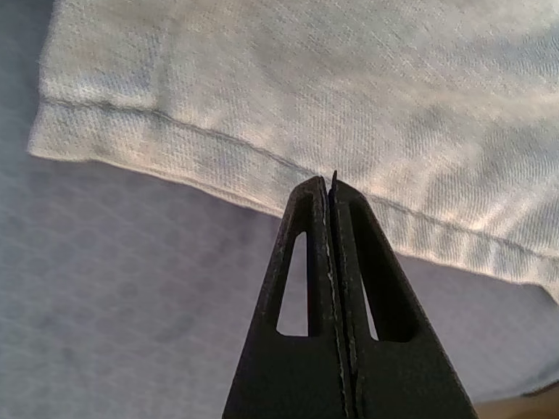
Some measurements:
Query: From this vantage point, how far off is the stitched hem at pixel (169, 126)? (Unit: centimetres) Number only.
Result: 13.9
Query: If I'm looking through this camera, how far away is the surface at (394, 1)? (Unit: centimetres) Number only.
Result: 14.7
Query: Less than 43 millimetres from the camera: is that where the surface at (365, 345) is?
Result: No.
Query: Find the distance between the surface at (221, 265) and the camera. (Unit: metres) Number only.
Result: 0.162
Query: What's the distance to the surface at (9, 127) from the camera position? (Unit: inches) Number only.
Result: 4.9
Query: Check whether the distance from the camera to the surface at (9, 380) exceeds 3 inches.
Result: Yes.
